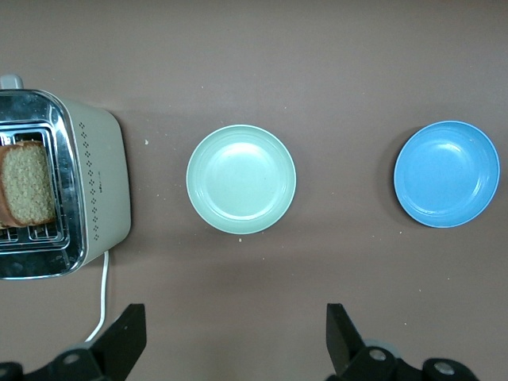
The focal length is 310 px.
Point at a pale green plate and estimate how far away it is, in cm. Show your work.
Position in the image: (240, 178)
Endpoints: (186, 179), (296, 179)
Apparent size = 296 - 186 = 110 px
Real size: about 19.9 cm
Distance = focal length * real size / apparent size = 310 * 19.9 / 110 = 56.1 cm
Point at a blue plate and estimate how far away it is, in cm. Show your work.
Position in the image: (446, 174)
Endpoints: (446, 121), (446, 227)
Apparent size = 227 - 121 = 106 px
Real size: about 19.6 cm
Distance = focal length * real size / apparent size = 310 * 19.6 / 106 = 57.3 cm
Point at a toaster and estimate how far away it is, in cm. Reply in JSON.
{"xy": [99, 186], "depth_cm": 44.9}
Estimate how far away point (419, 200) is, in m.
0.576
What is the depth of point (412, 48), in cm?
55.4
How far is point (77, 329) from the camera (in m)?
0.606
